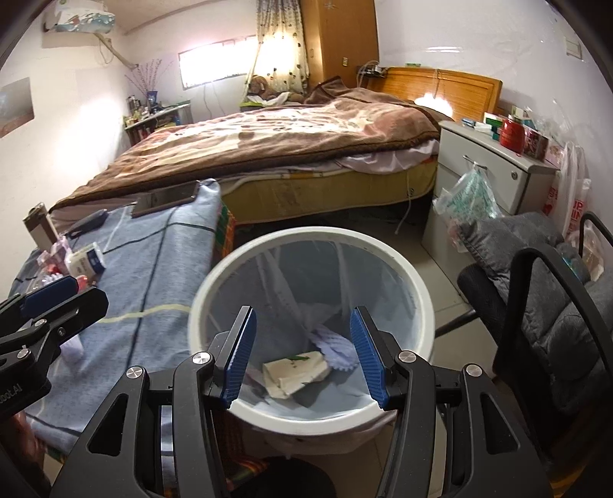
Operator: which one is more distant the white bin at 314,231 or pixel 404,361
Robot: That would be the white bin at 314,231.
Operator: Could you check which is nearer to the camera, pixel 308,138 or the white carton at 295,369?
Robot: The white carton at 295,369 sits closer.
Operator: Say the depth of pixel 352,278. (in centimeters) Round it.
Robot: The depth is 31 centimeters.
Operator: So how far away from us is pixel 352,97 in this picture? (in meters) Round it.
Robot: 1.45 meters or so.
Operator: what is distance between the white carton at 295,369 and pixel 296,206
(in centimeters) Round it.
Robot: Straight line: 62 centimeters.
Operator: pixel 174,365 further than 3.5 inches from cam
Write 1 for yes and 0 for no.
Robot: 1
